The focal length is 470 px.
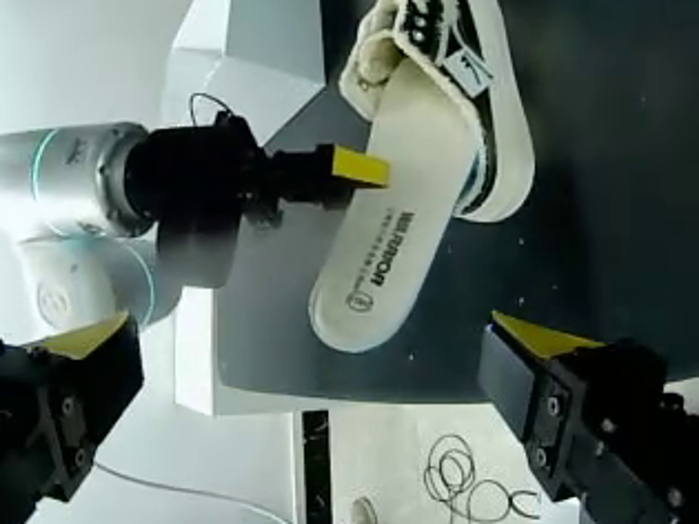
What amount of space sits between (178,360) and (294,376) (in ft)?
3.538

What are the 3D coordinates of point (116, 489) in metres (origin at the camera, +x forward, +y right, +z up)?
(1.424, -0.808, -0.885)

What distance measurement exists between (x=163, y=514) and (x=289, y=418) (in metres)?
0.653

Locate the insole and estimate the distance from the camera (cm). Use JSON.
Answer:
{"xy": [382, 260], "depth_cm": 29.1}

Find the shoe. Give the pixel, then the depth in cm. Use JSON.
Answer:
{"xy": [433, 54], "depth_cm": 28.9}

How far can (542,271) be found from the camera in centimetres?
30.2

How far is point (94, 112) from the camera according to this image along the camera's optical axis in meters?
1.482

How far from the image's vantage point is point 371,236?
296 mm

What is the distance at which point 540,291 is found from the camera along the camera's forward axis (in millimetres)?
302

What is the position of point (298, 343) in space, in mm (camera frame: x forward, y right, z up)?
(576, -62, -102)

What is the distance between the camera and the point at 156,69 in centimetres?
161.7

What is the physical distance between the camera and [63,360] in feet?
0.265

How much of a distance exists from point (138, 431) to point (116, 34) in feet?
5.012

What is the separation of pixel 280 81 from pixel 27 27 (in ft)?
4.989

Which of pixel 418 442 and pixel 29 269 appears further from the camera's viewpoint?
pixel 418 442

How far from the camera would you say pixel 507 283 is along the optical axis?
1.071 feet

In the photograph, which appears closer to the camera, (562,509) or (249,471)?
(562,509)

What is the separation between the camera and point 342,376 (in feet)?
1.608

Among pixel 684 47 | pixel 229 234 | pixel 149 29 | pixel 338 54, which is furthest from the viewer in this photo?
pixel 149 29
